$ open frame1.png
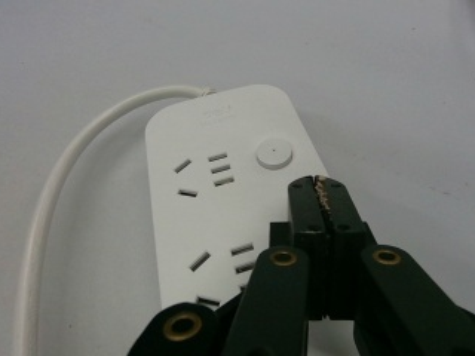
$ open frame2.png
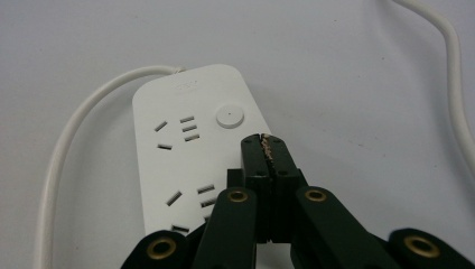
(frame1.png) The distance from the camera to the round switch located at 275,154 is 13 cm.
